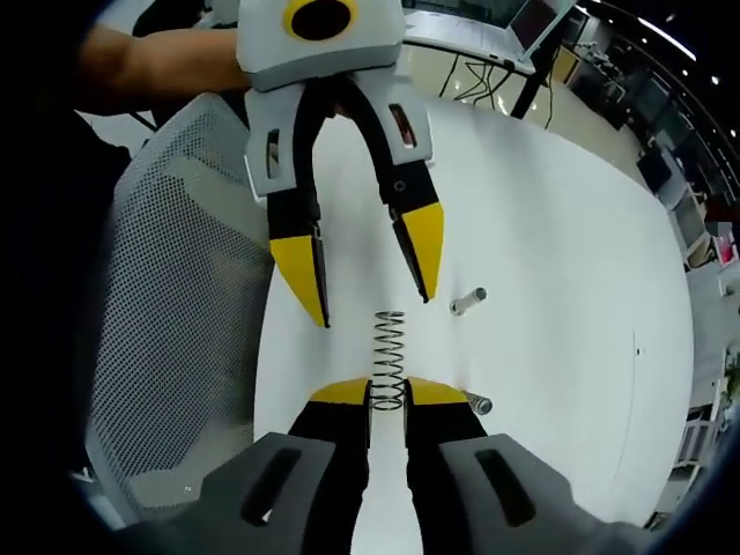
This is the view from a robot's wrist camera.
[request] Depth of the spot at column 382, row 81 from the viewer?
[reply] 9.3 cm
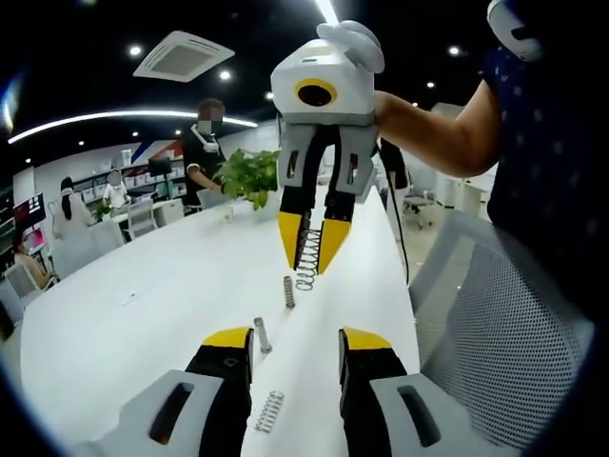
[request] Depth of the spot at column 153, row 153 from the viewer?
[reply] 392.4 cm
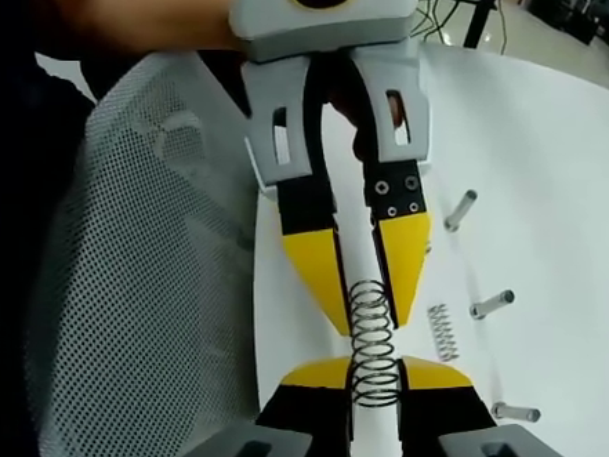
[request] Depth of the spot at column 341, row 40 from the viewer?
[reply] 10.2 cm
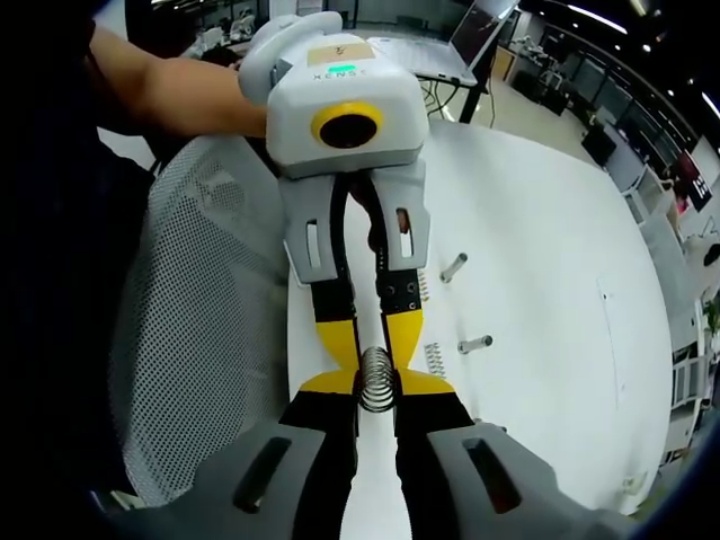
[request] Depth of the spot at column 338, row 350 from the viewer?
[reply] 12.8 cm
